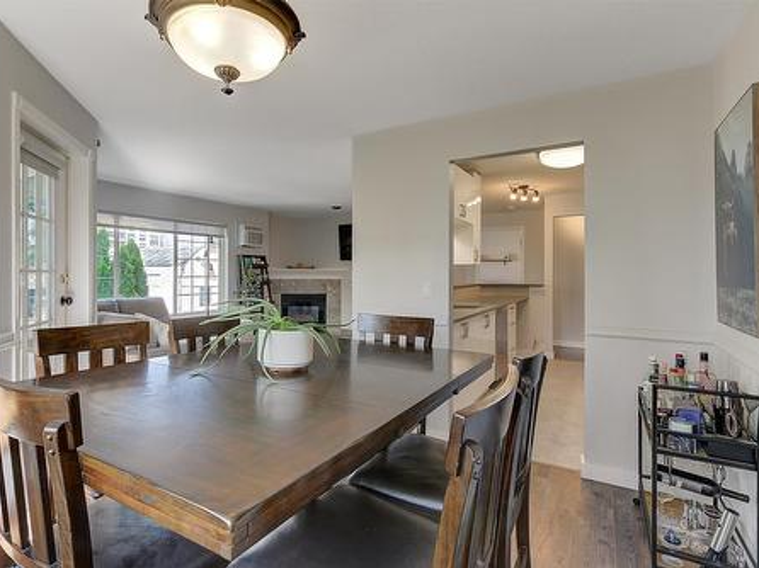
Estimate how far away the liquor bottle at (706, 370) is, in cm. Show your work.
Endpoints: (700, 351), (707, 388)
Physical span: about 16.6 cm
Span in pixels = sqrt((707 - 700)^2 + (388 - 351)^2) = 38 px
Focal length: about 430 px
Depth = focal length * physical span / span in pixels = 430 * 16.6 / 38 = 187.8 cm
